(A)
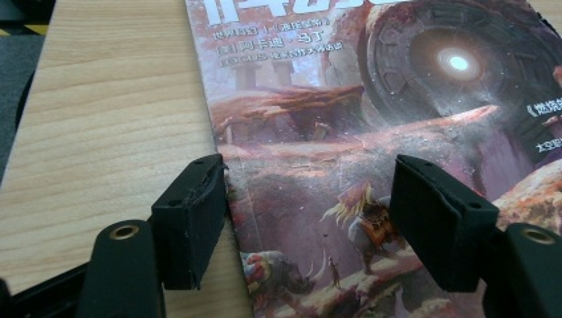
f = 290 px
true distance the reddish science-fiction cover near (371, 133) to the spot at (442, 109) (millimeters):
37
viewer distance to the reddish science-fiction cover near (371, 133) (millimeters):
112
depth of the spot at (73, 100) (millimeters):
122
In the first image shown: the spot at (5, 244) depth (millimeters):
97
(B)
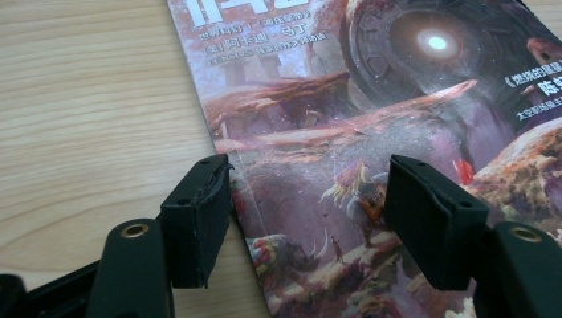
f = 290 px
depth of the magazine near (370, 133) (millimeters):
115
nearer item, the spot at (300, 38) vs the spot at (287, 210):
spot at (287, 210)
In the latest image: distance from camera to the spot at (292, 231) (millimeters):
93
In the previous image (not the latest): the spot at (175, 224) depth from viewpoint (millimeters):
65
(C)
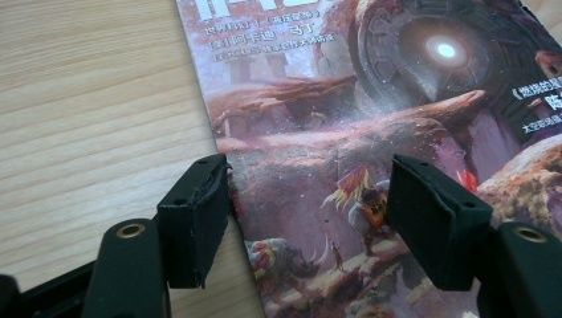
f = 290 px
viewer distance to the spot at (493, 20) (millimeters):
159
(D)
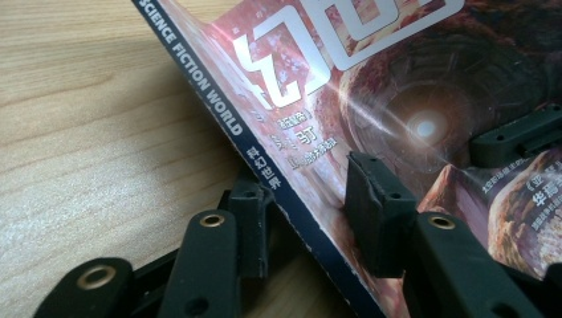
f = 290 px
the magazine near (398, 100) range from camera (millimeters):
146
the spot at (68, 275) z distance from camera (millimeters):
53
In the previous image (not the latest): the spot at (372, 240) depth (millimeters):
95
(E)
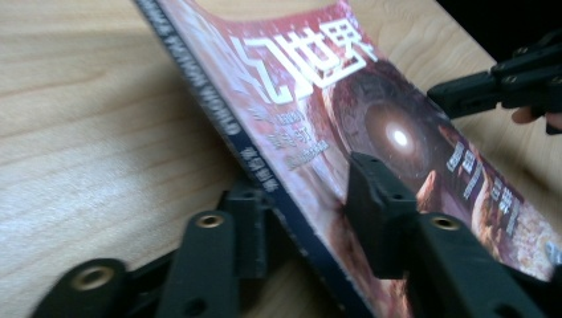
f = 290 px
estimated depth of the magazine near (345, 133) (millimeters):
150
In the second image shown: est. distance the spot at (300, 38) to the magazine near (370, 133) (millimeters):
58
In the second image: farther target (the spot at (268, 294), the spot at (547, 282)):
spot at (268, 294)
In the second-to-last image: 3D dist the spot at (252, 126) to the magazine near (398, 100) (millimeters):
97
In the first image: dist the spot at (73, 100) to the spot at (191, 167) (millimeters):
79
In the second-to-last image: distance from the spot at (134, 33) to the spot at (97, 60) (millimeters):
23
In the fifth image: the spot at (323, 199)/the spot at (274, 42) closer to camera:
spot at (323, 199)
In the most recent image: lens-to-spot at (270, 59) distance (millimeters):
148
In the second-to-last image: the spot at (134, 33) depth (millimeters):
127
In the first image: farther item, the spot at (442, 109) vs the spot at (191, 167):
spot at (442, 109)
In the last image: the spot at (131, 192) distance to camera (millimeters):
92
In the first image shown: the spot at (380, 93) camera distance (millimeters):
124
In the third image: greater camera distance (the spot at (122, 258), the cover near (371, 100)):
cover near (371, 100)
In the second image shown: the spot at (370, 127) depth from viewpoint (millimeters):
116
